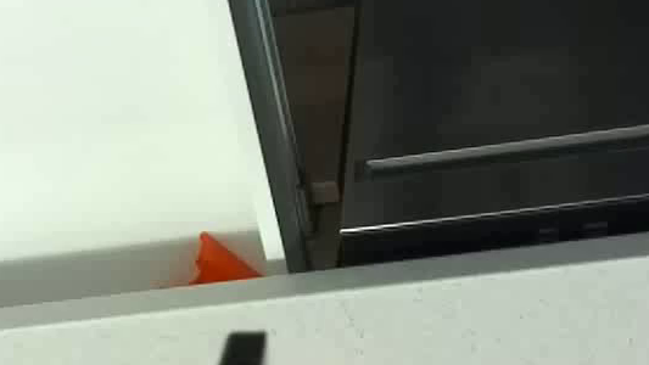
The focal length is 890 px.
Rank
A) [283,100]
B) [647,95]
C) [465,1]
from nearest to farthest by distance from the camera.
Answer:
[283,100] < [647,95] < [465,1]

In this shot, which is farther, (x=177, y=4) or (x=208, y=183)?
(x=208, y=183)

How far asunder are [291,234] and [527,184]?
16.1 cm

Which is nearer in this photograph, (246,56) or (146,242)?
(246,56)

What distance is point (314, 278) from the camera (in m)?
0.544

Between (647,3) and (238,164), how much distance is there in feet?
1.467

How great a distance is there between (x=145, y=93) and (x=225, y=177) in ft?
0.280

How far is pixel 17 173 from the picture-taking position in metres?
0.679

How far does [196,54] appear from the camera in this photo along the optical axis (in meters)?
0.639

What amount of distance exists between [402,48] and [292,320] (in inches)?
15.86

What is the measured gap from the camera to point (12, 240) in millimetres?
701

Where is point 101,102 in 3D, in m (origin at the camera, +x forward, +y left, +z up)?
(0.654, 0.161, 0.057)

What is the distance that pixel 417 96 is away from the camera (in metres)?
0.754

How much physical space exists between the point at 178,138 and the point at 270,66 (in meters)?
0.123

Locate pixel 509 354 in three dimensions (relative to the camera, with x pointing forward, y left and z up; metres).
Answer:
(0.539, -0.113, -0.106)

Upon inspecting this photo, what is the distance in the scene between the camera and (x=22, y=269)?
711 mm

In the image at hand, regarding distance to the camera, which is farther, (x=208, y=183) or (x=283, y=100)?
(x=208, y=183)

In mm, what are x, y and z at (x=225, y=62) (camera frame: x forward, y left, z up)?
(533, 58, 70)

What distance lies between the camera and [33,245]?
0.703 m

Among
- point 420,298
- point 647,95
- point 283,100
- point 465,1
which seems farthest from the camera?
point 465,1

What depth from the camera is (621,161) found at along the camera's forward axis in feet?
1.955

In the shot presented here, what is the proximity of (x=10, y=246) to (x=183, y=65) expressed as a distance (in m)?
0.209

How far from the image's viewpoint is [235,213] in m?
0.689
